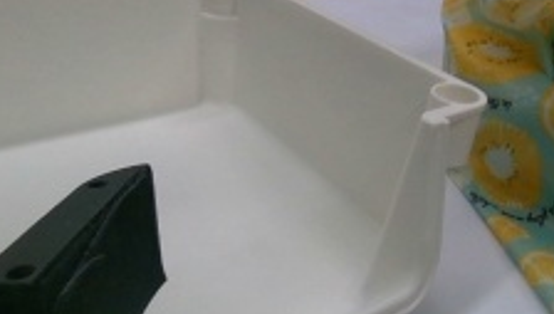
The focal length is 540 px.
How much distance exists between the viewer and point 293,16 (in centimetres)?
25.8

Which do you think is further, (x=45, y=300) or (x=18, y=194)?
(x=18, y=194)

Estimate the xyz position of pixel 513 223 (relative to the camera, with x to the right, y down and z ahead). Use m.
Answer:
(0.109, 0.031, 0.239)

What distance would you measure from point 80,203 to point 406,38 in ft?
1.38

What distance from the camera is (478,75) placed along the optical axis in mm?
245

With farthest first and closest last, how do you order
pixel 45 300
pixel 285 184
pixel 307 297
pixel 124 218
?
pixel 285 184 → pixel 307 297 → pixel 124 218 → pixel 45 300

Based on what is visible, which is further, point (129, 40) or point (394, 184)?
point (129, 40)

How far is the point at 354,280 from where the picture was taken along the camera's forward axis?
21.5 centimetres

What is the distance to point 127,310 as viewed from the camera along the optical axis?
3.34 inches

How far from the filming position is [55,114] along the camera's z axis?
29.0 centimetres

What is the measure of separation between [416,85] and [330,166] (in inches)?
2.78

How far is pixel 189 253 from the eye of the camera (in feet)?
0.74

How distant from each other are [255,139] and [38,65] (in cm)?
11.6

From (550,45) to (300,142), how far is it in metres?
0.12

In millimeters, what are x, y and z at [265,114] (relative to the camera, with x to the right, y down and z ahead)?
(-6, -23, 297)

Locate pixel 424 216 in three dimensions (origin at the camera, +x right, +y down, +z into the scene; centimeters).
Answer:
(4.9, 2.0, 17.4)

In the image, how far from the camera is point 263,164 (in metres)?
0.28

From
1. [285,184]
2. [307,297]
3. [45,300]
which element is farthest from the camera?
[285,184]

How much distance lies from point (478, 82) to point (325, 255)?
10.8 centimetres

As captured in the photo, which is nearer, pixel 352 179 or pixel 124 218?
pixel 124 218

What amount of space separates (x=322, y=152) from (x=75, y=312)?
0.651ft

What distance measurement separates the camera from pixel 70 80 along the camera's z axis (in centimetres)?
28.8

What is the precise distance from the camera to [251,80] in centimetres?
30.2
